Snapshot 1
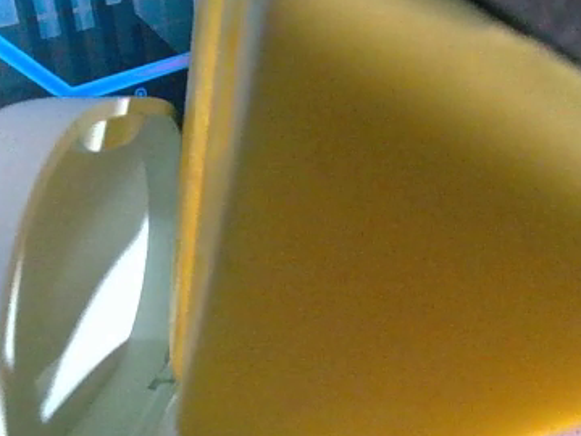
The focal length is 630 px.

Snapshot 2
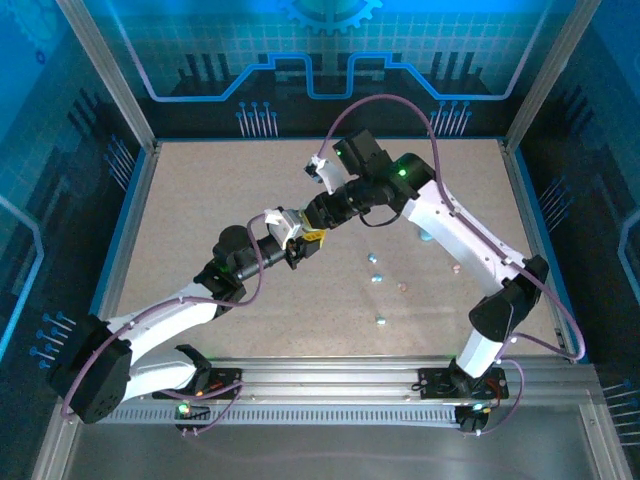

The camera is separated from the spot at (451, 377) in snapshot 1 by 0.036 meters.
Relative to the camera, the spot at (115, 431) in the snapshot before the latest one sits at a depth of 0.072 meters.
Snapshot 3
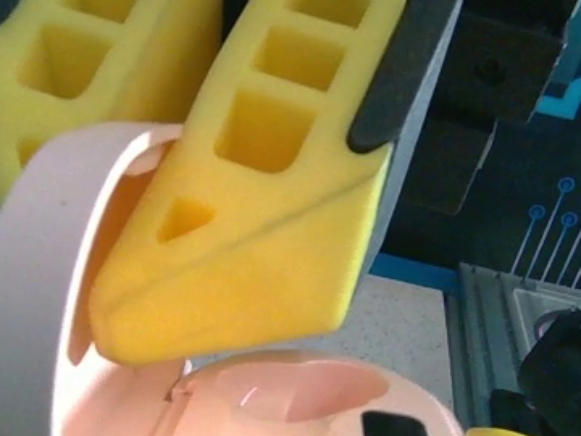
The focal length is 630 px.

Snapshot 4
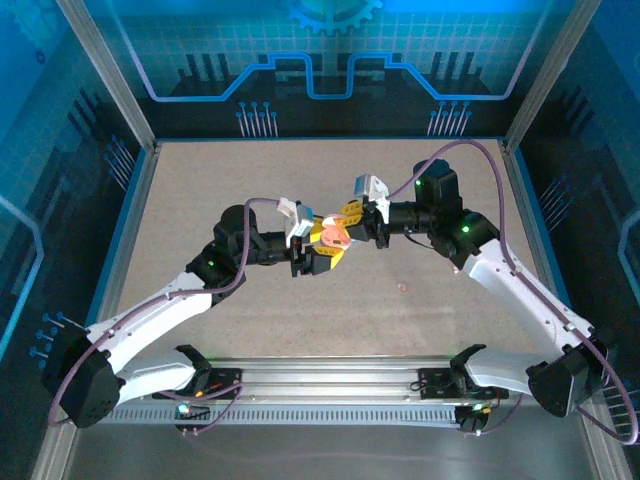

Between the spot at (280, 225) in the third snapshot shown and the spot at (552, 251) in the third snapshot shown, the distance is 0.715 meters.
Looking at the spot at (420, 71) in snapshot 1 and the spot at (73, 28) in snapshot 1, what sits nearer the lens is the spot at (420, 71) in snapshot 1.
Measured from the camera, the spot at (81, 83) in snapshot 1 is 0.663 meters away.
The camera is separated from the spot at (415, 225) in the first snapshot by 0.030 meters.
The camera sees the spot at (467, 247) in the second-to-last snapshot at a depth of 0.732 meters.
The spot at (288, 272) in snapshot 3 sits 0.071 meters from the camera.
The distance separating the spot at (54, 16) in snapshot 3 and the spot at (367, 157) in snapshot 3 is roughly 0.044 meters.
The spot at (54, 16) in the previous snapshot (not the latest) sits 0.081 meters from the camera.
